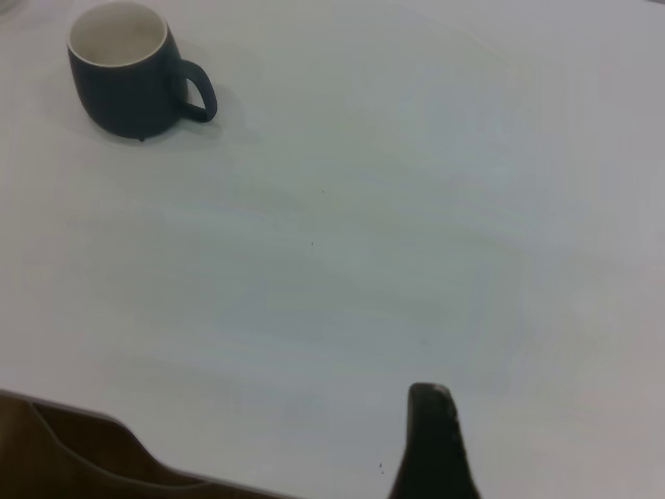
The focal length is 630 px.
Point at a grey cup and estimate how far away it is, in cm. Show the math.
Location: (131, 88)
Edge pixels: (76, 86), (180, 55)
Span in pixels = √((180 - 76)² + (86 - 55)²) = 109 px
Real span ≈ 9.1 cm
Distance from the camera = focal length × real span / span in pixels = 630 × 9.1 / 109 = 52.6 cm
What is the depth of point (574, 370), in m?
0.481
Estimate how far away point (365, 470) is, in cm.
44.3
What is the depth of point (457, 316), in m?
0.502
